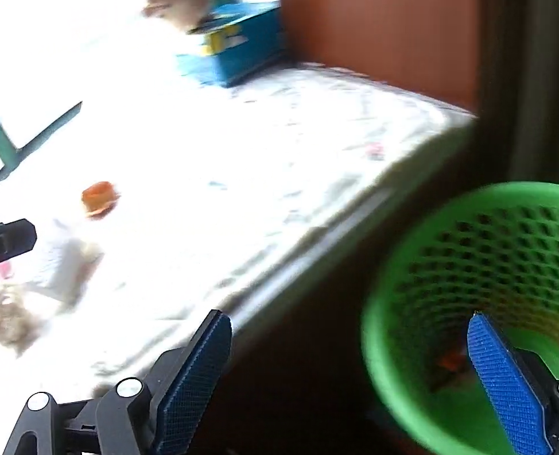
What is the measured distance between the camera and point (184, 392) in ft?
0.269

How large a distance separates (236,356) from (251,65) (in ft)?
1.305

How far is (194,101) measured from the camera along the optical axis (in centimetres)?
48.4

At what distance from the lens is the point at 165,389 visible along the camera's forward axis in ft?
0.257

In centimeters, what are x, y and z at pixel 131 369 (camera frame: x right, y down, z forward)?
(-11.0, 9.9, 22.4)

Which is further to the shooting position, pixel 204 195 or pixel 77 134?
pixel 77 134

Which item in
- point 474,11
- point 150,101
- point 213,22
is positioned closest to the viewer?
point 474,11

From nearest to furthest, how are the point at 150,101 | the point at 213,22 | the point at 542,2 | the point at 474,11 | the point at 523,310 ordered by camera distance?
the point at 474,11 < the point at 542,2 < the point at 523,310 < the point at 213,22 < the point at 150,101

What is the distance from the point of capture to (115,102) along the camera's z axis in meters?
0.639

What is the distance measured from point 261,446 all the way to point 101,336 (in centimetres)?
21.3

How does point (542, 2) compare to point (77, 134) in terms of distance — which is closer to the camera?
point (542, 2)

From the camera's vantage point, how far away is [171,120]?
0.466 metres

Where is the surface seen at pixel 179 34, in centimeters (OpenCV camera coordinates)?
(-16.6, -28.8, 47.1)

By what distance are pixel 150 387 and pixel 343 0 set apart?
39.1 cm

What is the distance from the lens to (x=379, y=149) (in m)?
0.283

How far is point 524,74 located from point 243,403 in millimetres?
424

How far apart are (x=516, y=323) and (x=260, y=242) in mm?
364

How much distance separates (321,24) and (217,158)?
21.0 cm

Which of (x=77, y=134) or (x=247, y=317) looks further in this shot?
(x=77, y=134)

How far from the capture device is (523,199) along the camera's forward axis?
28.3 centimetres

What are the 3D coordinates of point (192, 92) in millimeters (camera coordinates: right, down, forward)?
(-142, -206, 514)

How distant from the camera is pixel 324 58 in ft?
1.394

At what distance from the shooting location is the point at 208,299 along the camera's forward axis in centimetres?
24.1
